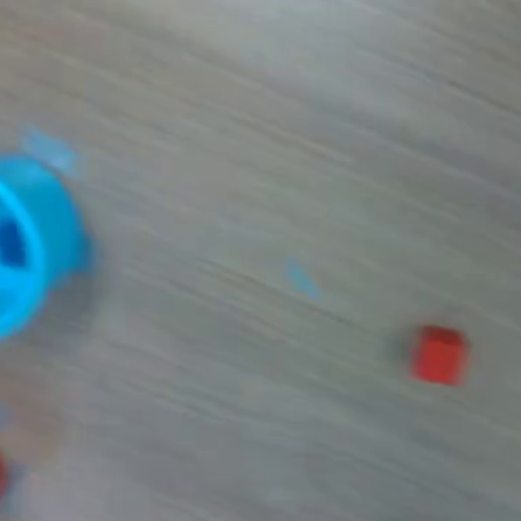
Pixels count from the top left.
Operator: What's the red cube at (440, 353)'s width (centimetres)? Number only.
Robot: 2.9
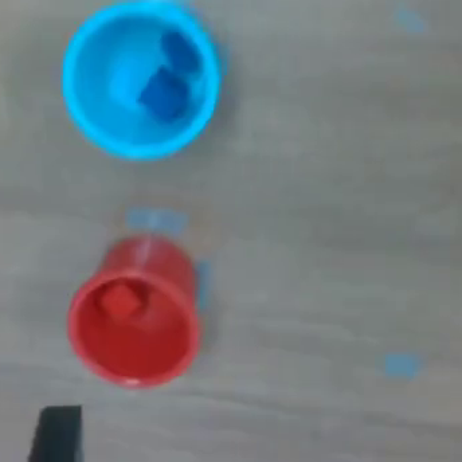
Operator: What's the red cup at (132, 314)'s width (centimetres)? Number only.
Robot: 9.0
